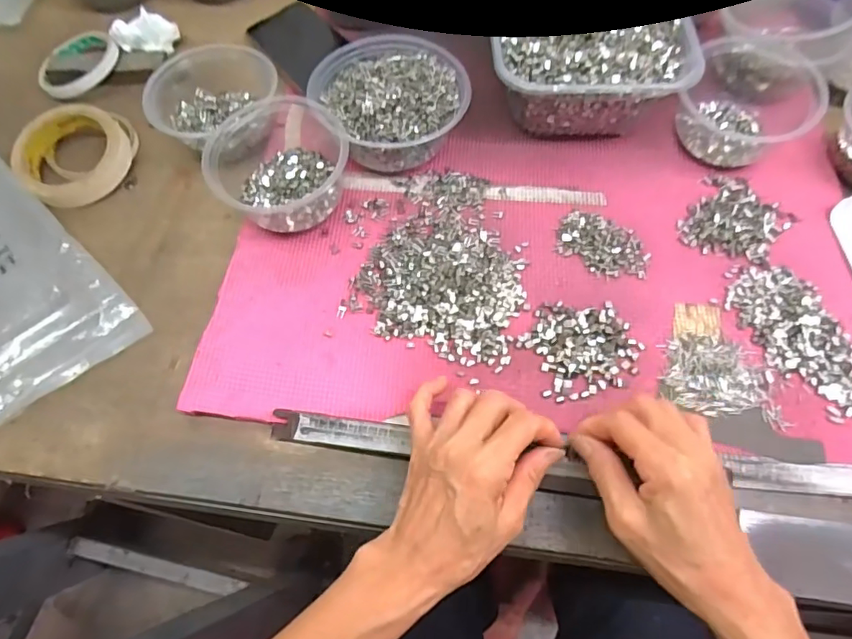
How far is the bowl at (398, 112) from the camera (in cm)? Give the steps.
Endpoints: (306, 96), (471, 96)
Actual size ≈ 15.1 cm
Size in the image = 471 - 306 = 165 px
Focal length ≈ 530 px
Distance = focal length × actual size / size in the image = 530 × 15.1 / 165 = 48.5 cm
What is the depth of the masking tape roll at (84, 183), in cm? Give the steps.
Endpoints: (10, 153), (136, 153)
Actual size ≈ 11.7 cm
Size in the image = 136 - 10 = 126 px
Distance = focal length × actual size / size in the image = 530 × 11.7 / 126 = 49.2 cm
